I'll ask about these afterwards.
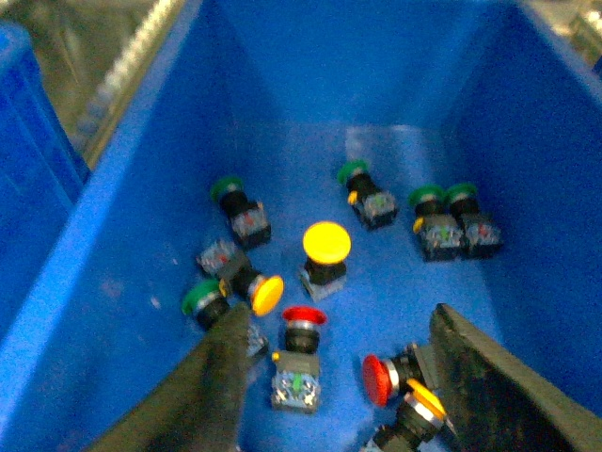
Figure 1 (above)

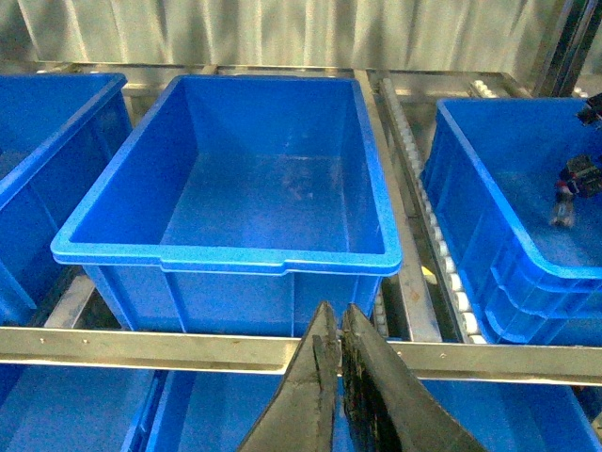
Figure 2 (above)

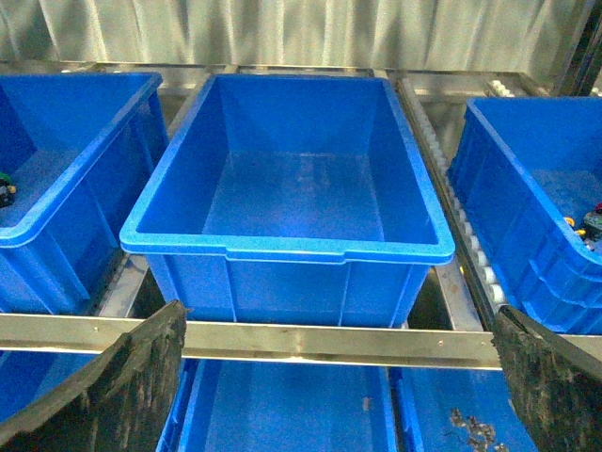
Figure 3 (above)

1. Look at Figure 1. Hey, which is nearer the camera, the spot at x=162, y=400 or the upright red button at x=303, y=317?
the spot at x=162, y=400
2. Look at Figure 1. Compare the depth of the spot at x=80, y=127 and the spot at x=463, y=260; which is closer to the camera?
the spot at x=463, y=260
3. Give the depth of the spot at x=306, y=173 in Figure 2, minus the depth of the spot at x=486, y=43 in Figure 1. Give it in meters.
0.381m
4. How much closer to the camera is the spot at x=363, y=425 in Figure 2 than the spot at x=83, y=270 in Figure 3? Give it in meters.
0.411m
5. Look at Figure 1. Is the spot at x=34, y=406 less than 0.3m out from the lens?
yes
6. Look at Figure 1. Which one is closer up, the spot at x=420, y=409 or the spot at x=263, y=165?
the spot at x=420, y=409
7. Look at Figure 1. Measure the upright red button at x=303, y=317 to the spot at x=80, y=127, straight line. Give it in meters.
approximately 0.415m
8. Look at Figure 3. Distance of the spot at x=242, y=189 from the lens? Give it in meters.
approximately 0.743m
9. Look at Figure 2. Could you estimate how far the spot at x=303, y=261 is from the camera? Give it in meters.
approximately 0.358m
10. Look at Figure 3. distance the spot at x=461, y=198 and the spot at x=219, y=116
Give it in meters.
approximately 0.492m
